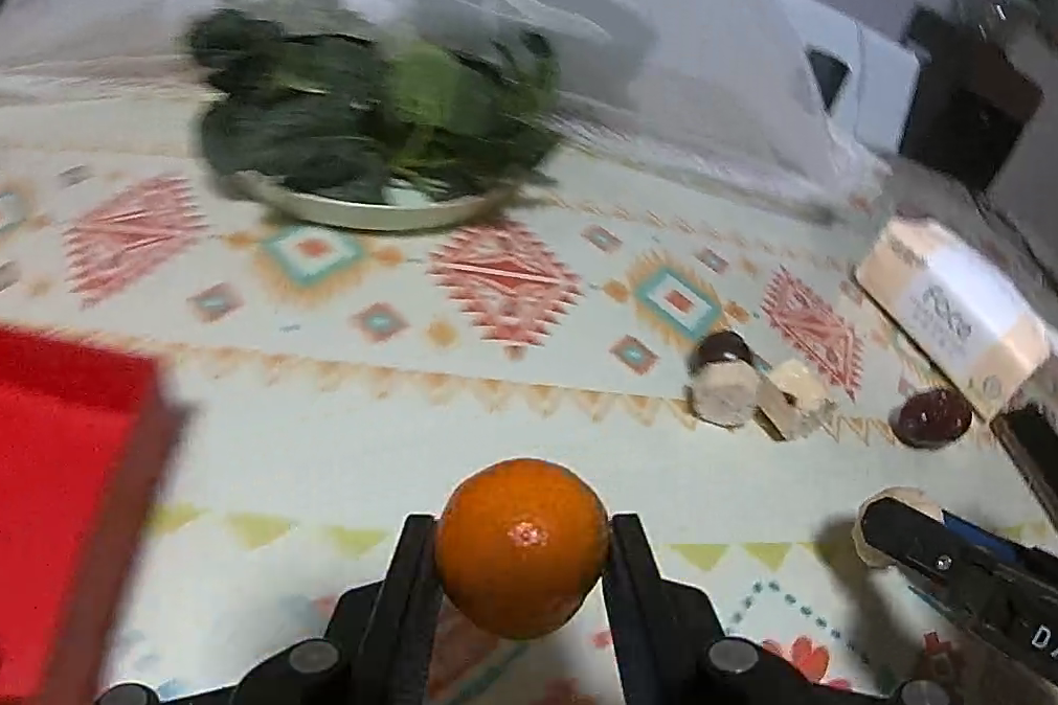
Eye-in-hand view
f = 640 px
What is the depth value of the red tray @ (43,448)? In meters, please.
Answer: 0.173 m or so.
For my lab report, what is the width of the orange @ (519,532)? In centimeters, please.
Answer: Close to 3.1 cm.
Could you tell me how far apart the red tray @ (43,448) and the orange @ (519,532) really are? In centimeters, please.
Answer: Around 17.5 cm.
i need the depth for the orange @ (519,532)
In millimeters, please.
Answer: Approximately 110 mm.
